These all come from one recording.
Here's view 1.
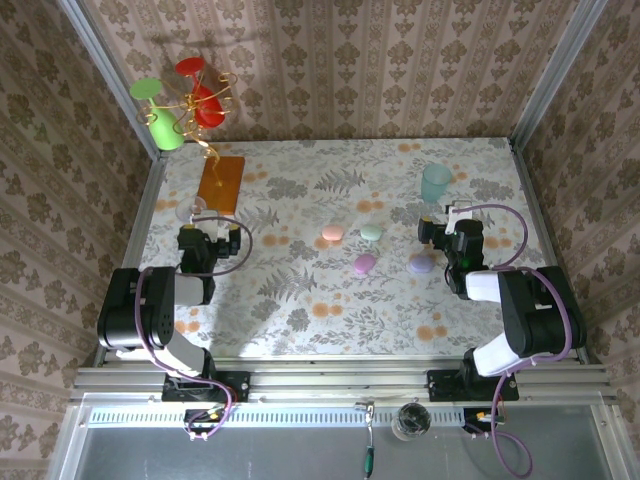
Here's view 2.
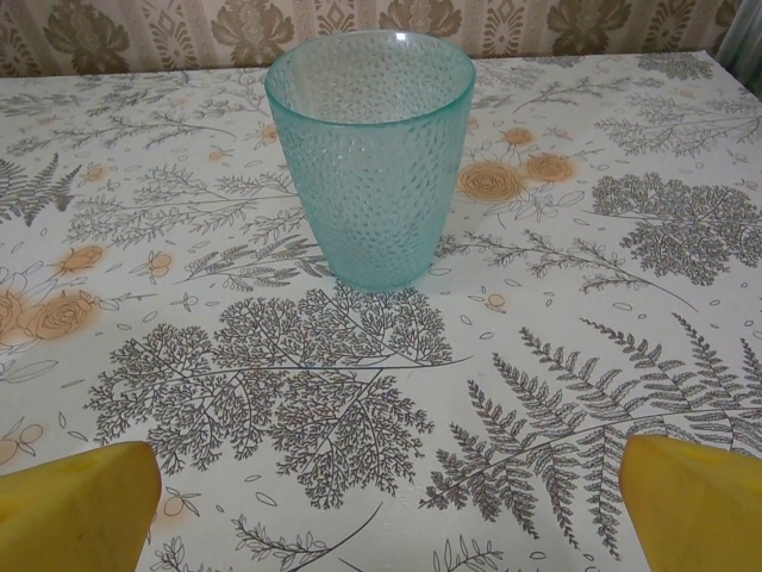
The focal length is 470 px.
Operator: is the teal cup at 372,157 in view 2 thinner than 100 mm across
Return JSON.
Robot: {"answer": true}
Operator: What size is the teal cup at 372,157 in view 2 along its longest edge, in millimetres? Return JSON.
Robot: {"answer_mm": 111}
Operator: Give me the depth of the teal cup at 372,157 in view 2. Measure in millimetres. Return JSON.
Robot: {"answer_mm": 157}
